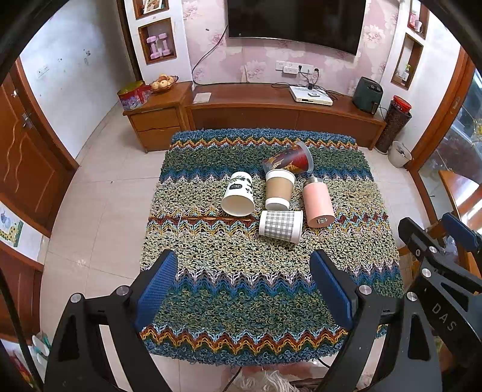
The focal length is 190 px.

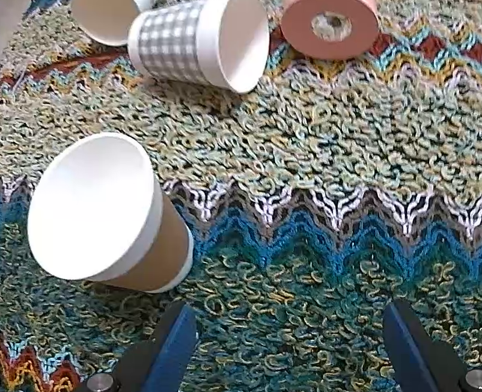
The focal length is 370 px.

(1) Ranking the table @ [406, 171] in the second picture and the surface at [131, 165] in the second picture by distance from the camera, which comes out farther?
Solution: That's the table @ [406, 171] in the second picture.
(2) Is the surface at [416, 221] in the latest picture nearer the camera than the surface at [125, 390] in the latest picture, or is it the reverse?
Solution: Looks like the surface at [125, 390] in the latest picture.
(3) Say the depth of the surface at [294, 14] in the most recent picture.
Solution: 21.9 cm.
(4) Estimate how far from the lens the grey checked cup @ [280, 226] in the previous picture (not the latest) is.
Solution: Roughly 35.5 cm from the viewpoint.
